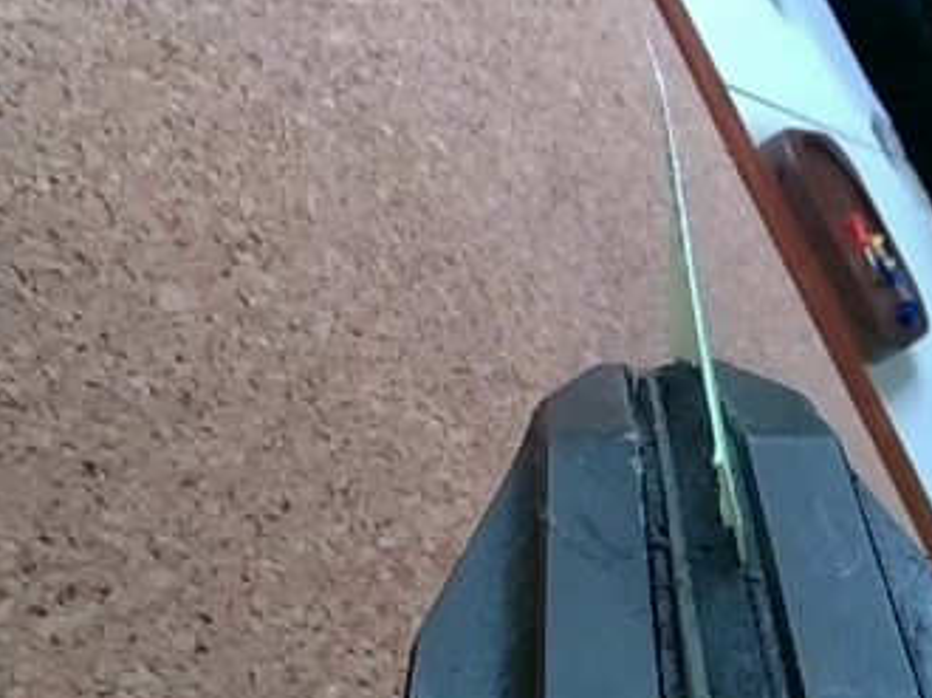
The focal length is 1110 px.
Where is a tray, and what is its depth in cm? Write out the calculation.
Location: (843, 244)
Endpoints: (794, 132), (903, 349)
Apparent size = sqrt((903 - 794)**2 + (349 - 132)**2) = 243 px
Actual size ~ 8.7 cm
Distance from the camera = focal length * actual size / apparent size = 1110 * 8.7 / 243 = 39.7 cm
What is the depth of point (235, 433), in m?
0.127
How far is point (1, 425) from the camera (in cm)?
10.4
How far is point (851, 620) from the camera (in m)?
0.064
